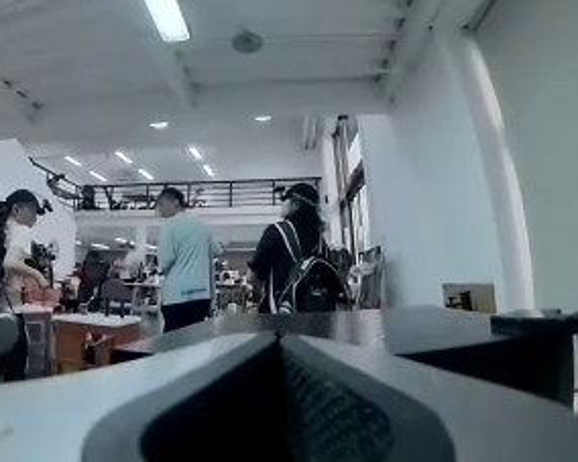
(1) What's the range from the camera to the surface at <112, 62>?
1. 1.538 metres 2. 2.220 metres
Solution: 2. 2.220 metres
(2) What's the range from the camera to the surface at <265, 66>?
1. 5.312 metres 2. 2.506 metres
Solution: 2. 2.506 metres
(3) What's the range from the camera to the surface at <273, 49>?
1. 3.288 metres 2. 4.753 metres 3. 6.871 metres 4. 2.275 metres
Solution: 4. 2.275 metres
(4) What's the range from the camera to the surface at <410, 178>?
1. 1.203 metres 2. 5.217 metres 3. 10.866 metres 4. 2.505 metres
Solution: 4. 2.505 metres
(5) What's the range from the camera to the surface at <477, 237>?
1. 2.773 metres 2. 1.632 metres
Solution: 2. 1.632 metres
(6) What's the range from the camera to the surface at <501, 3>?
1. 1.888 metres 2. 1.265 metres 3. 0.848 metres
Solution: 2. 1.265 metres
